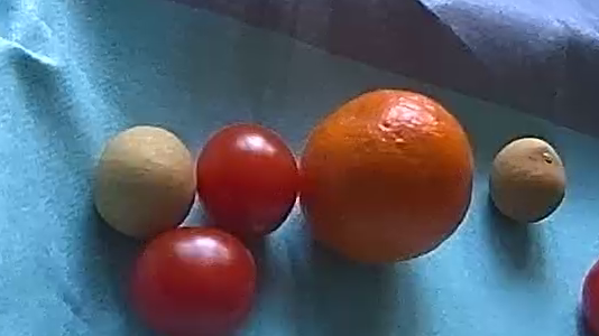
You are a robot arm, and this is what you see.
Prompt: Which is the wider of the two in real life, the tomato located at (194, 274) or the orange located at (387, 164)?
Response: the orange

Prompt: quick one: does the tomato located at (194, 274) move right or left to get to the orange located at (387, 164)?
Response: right

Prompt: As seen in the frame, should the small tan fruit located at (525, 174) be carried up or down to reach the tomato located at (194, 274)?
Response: down

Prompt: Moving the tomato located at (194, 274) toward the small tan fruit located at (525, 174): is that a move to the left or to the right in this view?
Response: right

